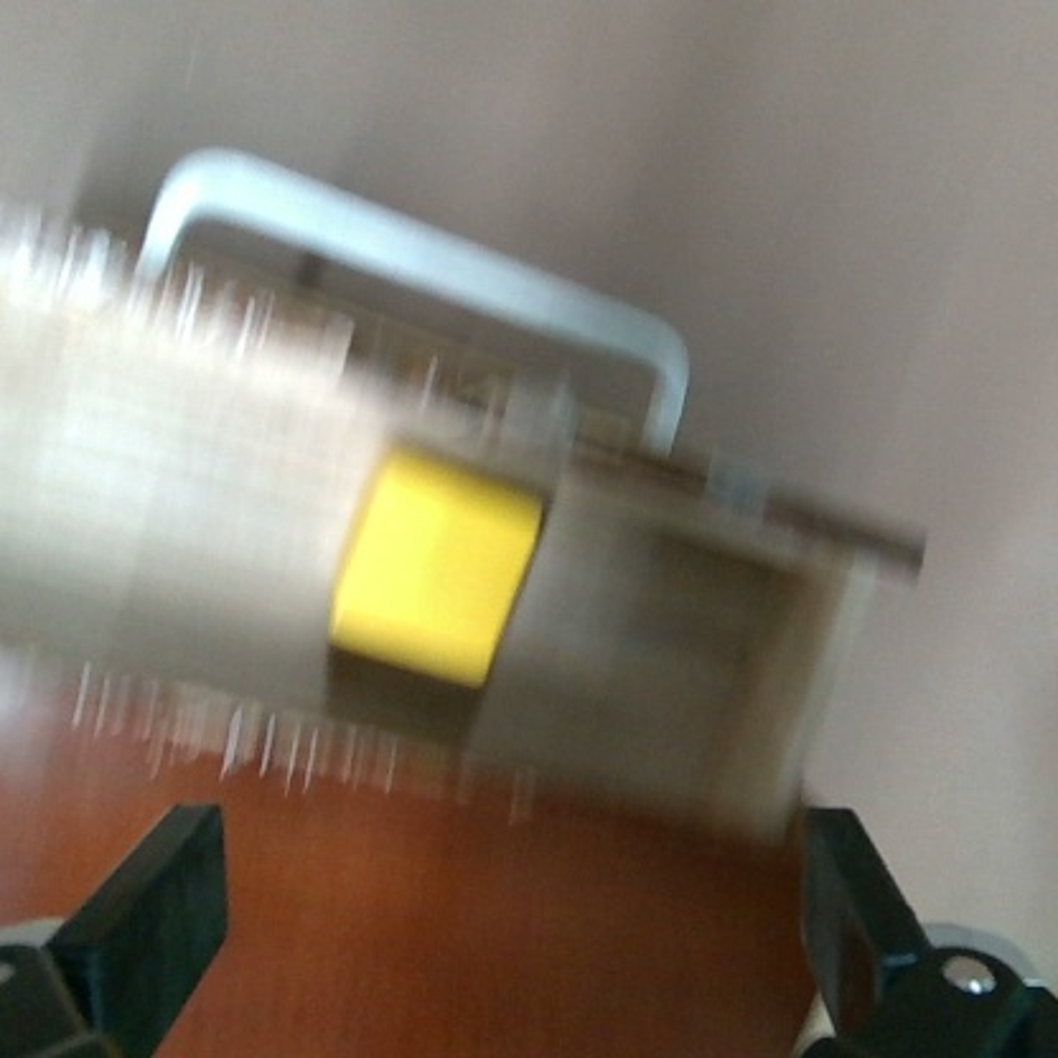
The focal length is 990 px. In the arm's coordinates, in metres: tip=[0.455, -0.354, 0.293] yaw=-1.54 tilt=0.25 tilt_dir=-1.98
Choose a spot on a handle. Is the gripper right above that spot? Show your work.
Handle: pixel (423, 258)
Spot straight below the gripper: (438, 572)
Offset right in the picture ≈ 0.011 m
Offset up in the picture ≈ 0.097 m
Picture right, in the arm's axes = (cos(yaw), sin(yaw)) = (cos(-1.54), sin(-1.54)) = (0.031, -1.000)
Picture up, in the arm's axes = (-sin(yaw), cos(yaw)) = (1.000, 0.031)
Move = offset right * picture right + offset up * picture up = 0.011 * (0.031, -1.000) + 0.097 * (1.000, 0.031) = (0.097, -0.008) m
Target = tip + move = (0.455, -0.354) + (0.097, -0.008) = (0.552, -0.362) m
Distance to move = sqrt(0.097^2 + (-0.008)^2) = 0.097 m
Lined up (within 0.02 m)? 0.097 >= 0.02, so no
